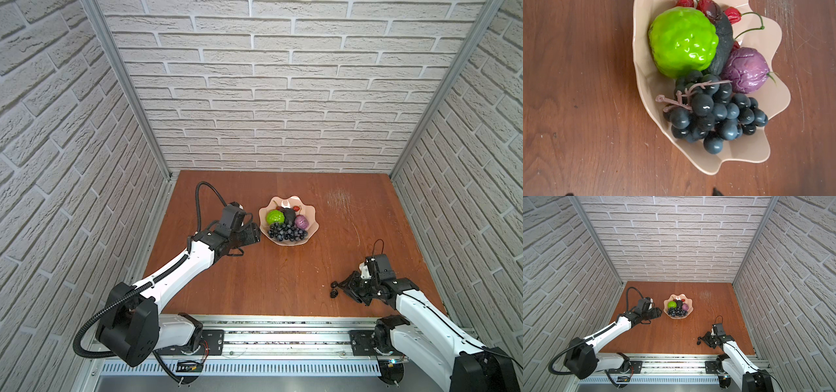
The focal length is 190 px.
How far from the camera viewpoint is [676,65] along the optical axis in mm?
225

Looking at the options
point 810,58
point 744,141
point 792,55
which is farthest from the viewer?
point 810,58

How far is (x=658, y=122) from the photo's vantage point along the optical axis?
0.19m

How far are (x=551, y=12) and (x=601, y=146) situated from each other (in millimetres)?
153

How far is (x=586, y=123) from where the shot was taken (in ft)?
0.67

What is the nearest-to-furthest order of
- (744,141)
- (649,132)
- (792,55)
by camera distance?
(649,132), (744,141), (792,55)

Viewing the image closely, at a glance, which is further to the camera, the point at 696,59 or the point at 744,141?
the point at 744,141

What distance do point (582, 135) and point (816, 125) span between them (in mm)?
510

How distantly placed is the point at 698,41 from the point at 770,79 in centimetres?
17.1

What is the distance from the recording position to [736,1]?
0.32m

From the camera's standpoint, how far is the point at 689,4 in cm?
25.3

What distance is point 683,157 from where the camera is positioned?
277mm

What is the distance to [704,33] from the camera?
8.52 inches

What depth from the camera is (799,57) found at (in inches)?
19.75

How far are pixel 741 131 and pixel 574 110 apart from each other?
0.21 m

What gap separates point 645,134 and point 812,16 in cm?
56.2

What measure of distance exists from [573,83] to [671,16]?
5.13 inches

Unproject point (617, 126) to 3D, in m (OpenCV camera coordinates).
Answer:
(-0.075, 0.032, 0.225)

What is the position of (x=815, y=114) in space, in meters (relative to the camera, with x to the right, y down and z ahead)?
(0.302, 0.033, 0.506)

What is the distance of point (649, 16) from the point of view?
0.23 meters

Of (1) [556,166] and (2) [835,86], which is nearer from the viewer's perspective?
(1) [556,166]

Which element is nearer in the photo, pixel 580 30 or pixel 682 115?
pixel 682 115

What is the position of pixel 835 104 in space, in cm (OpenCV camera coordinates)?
(38.6, 1.5, 57.1)
